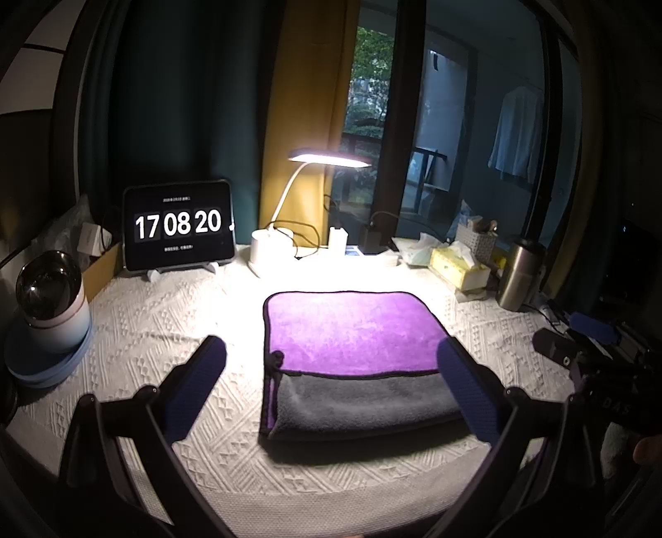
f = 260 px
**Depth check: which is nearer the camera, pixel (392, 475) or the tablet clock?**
pixel (392, 475)

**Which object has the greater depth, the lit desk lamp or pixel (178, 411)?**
the lit desk lamp

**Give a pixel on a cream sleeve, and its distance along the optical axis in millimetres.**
can't see any cream sleeve

